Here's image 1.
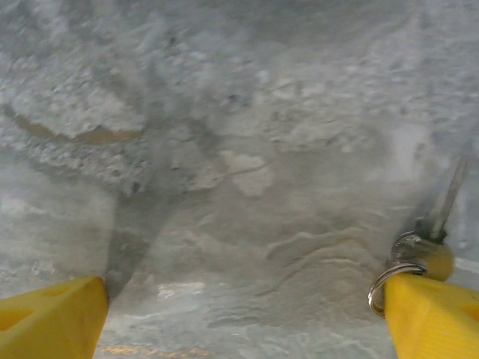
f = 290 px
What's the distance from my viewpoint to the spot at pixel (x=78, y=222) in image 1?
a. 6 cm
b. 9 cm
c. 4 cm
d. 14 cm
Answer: b
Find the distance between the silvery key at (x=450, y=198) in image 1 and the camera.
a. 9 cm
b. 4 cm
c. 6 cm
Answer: a
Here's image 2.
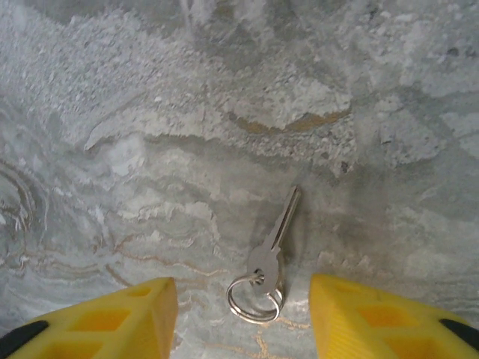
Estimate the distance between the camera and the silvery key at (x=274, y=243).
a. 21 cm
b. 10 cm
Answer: b
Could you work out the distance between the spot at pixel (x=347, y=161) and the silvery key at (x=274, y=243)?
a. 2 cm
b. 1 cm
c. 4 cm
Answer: c
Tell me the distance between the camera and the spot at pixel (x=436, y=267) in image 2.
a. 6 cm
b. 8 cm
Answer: b
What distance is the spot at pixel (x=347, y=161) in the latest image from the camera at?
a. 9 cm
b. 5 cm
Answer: a
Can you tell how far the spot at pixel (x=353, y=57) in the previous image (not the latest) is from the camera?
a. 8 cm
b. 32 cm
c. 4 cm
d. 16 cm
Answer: a
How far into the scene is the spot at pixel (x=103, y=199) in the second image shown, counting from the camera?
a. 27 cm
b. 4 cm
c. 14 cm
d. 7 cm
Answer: c
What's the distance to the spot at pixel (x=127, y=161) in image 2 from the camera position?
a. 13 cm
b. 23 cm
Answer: a
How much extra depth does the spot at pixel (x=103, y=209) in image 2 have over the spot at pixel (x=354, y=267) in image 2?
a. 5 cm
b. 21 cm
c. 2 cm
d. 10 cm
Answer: a
